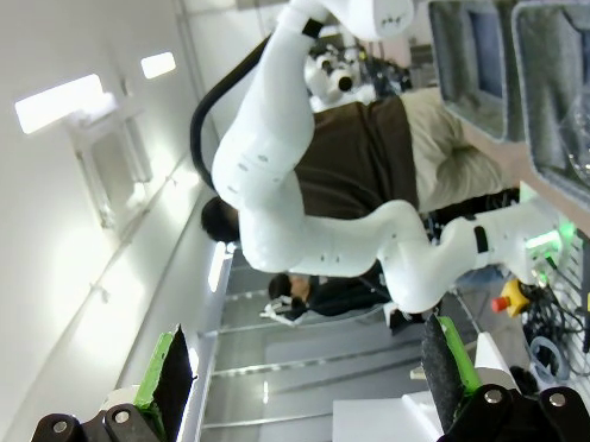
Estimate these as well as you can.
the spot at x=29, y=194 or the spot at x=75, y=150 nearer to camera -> the spot at x=29, y=194
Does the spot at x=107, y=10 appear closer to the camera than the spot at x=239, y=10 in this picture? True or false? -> true
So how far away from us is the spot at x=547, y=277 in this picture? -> 0.82m
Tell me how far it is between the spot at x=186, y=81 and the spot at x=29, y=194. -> 3.55m
